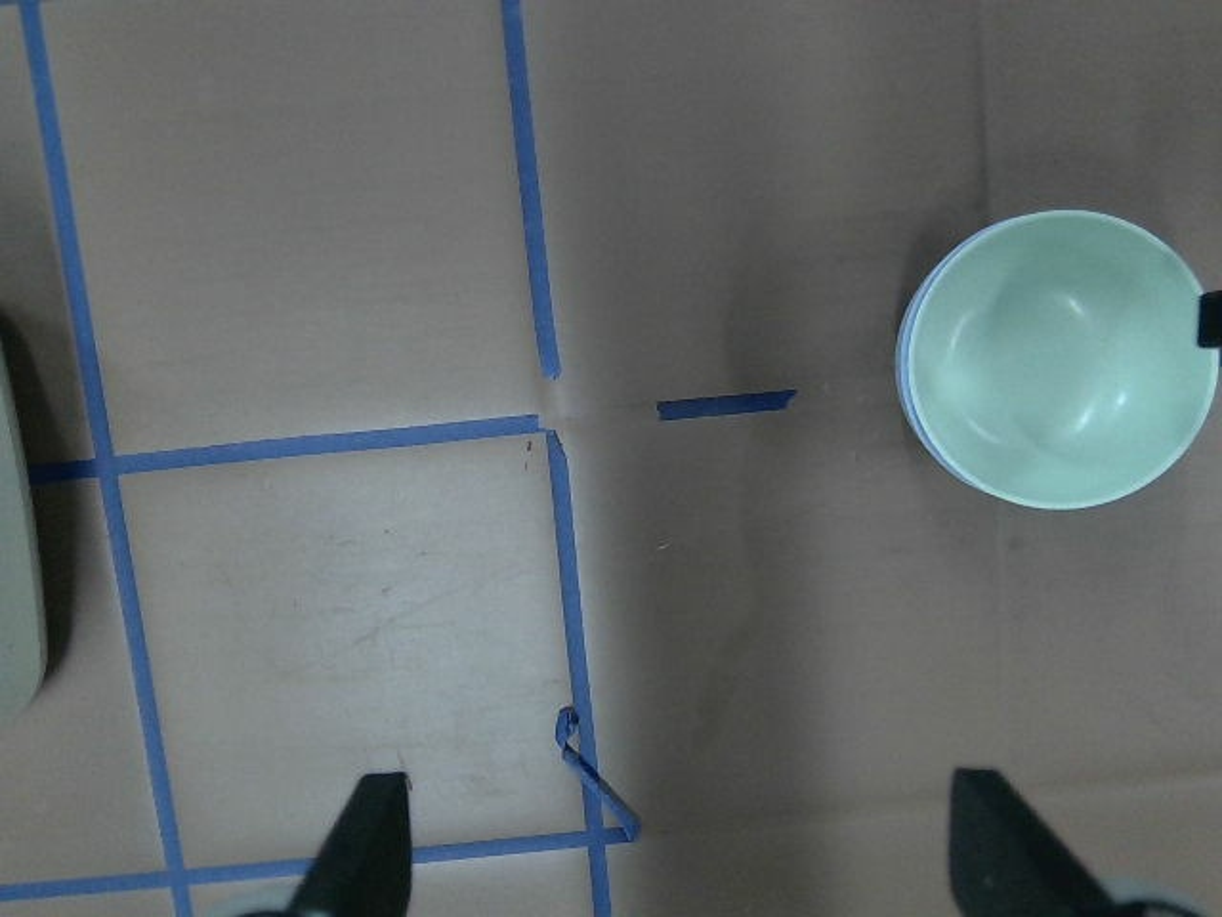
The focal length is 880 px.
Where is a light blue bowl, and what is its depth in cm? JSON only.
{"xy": [1054, 377], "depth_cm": 46.2}
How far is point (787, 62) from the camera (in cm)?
44.8
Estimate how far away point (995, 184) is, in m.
0.46
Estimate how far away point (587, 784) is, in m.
0.49
